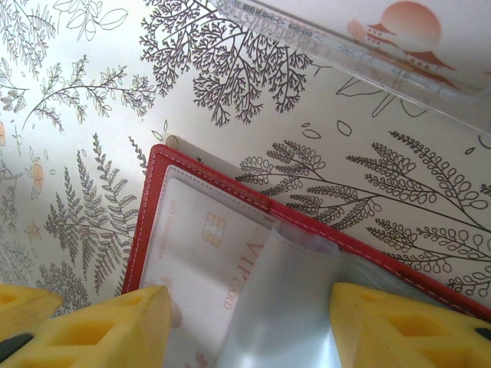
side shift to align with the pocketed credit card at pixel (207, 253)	left 1.7 cm
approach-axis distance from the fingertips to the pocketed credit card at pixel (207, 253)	2.6 cm
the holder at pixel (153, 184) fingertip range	6.8 cm
